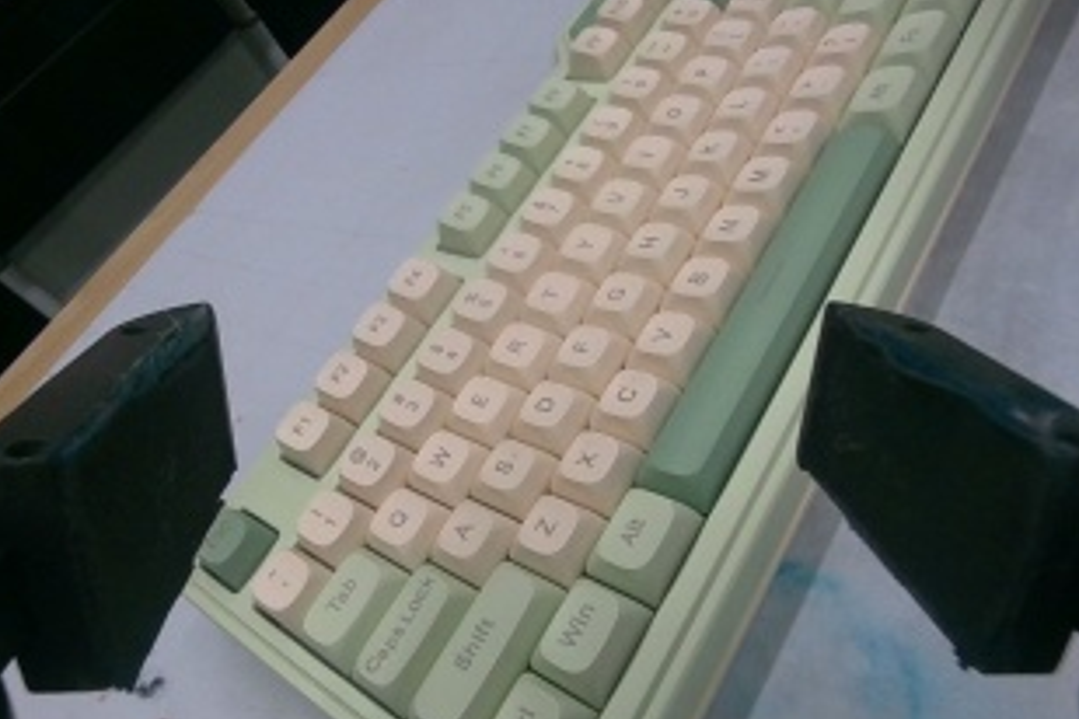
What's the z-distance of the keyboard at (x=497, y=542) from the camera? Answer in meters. approximately 0.18 meters
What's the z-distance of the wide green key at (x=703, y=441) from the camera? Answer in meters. approximately 0.17 meters
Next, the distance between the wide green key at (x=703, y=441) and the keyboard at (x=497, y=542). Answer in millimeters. approximately 52 millimeters
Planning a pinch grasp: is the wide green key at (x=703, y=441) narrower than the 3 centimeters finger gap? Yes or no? yes
